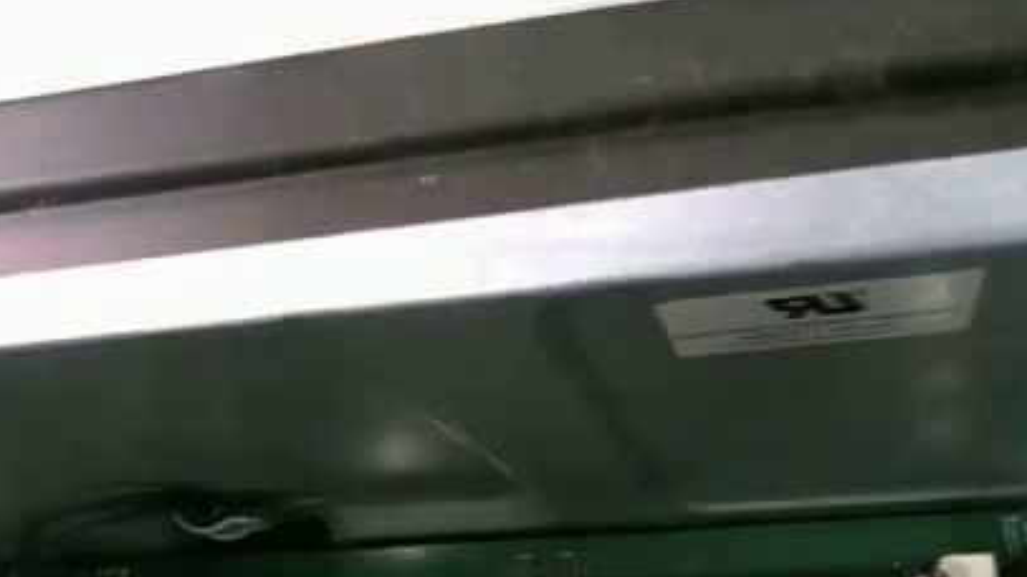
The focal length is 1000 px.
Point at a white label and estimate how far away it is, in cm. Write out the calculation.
Position in the image: (803, 317)
Edge pixels: (665, 330), (975, 299)
Size in the image = sqrt((975 - 665)**2 + (330 - 299)**2) = 312 px
Real size ~ 2.9 cm
Distance from the camera = focal length * real size / size in the image = 1000 * 2.9 / 312 = 9.3 cm
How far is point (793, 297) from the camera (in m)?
0.092
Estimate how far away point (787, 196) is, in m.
0.057
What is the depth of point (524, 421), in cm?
13.0
